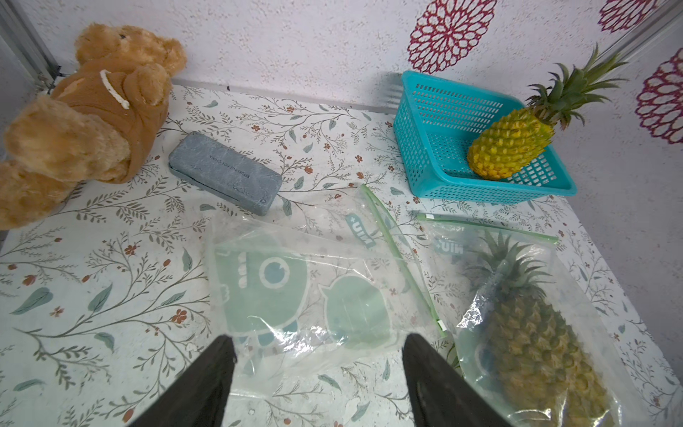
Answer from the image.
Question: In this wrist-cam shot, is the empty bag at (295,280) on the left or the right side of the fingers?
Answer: Left

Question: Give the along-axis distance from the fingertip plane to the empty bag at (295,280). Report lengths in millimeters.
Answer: About 206 mm

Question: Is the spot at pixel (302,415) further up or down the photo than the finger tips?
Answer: Down

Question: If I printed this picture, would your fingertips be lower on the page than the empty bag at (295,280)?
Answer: Yes

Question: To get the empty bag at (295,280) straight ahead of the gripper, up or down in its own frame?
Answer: Down

